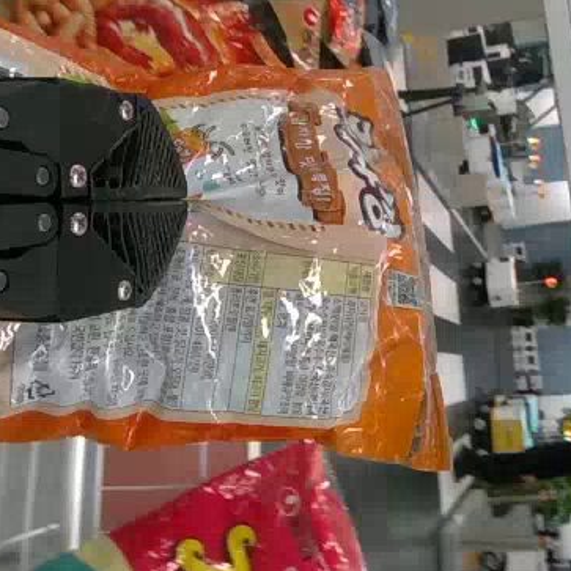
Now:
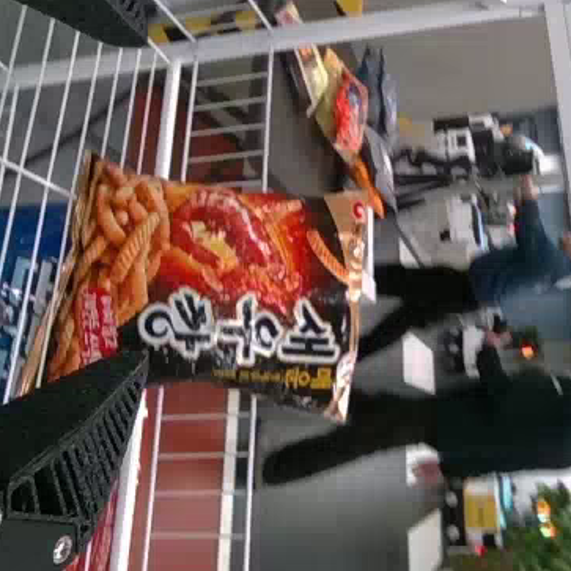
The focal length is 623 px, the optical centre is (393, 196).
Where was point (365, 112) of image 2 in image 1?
[362, 15]
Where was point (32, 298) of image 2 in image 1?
out of view
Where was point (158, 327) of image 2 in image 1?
hidden
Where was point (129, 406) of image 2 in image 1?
on the gripper
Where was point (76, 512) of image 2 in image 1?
on the gripper
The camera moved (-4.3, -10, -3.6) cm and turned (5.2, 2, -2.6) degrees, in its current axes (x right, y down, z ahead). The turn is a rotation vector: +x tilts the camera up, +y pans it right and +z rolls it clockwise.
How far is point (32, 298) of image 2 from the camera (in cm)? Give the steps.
Same point in image 1: out of view, so can't triangulate
Estimated depth ≈ 45.9 cm
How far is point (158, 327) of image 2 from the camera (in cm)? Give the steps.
Same point in image 1: hidden, so can't triangulate
Estimated depth ≈ 40.4 cm
